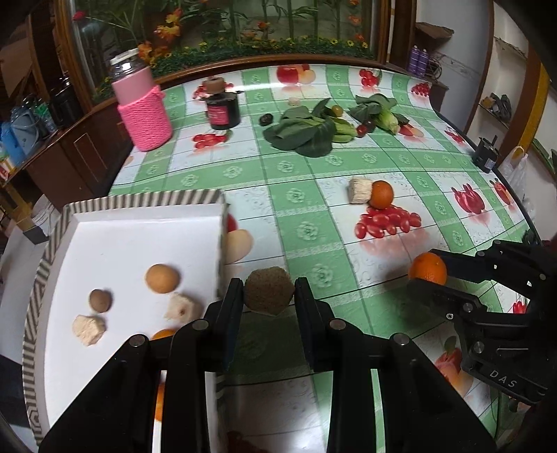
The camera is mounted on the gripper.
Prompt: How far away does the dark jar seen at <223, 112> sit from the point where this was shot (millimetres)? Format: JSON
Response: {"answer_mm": 312}

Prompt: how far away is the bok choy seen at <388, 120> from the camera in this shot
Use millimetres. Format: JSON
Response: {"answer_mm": 309}

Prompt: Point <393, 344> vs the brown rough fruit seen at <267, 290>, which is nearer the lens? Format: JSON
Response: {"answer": "point <393, 344>"}

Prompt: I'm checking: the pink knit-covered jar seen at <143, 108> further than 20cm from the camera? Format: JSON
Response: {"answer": true}

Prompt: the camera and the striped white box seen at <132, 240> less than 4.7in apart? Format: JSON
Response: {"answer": false}

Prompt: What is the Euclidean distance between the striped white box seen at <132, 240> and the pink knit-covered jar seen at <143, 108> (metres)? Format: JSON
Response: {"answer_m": 0.216}

